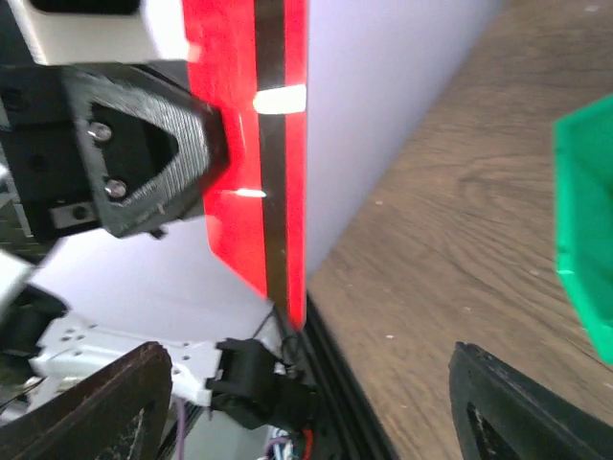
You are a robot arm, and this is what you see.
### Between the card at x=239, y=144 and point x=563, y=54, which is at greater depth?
Point x=563, y=54 lies farther out.

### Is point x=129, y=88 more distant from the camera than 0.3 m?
No.

